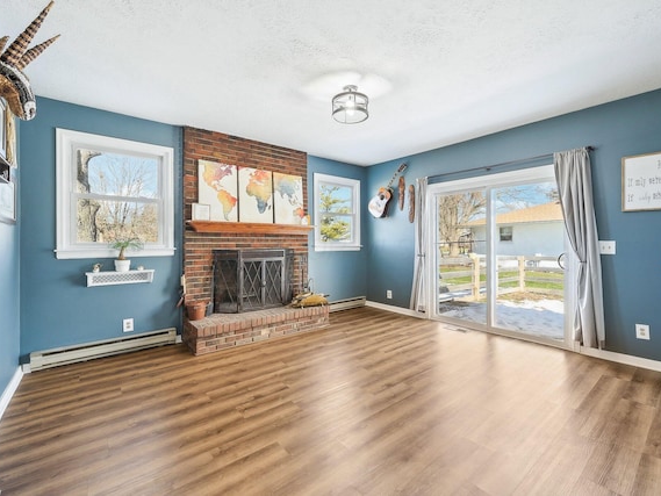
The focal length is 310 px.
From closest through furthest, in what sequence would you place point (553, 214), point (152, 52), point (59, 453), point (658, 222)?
point (59, 453), point (152, 52), point (658, 222), point (553, 214)

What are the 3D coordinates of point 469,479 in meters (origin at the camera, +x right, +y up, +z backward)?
(0.68, -1.13, -1.51)

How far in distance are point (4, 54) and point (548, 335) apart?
4617 mm

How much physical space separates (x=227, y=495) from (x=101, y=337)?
257cm

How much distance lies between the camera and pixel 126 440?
73.4 inches

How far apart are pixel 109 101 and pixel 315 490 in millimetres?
3615

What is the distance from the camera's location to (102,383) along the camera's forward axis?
8.59 feet

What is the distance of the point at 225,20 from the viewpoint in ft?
6.37

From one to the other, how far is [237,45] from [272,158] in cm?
220

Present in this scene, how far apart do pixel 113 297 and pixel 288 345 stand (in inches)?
73.8

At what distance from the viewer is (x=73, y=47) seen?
222 centimetres

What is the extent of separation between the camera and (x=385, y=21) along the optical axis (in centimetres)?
192

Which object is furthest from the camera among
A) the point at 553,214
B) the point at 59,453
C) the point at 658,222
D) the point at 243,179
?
the point at 243,179

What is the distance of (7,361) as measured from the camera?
244 centimetres

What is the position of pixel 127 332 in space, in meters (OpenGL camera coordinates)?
(-2.13, -0.89, -3.36)

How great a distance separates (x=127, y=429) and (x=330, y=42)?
9.25ft

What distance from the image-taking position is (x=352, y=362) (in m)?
2.98

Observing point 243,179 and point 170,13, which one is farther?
point 243,179

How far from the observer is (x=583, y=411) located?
6.85ft

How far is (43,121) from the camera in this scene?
9.77 feet

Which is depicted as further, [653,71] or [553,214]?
[553,214]

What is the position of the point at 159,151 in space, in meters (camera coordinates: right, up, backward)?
(-1.92, 1.09, -3.58)

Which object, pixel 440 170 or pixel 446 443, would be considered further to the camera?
pixel 440 170
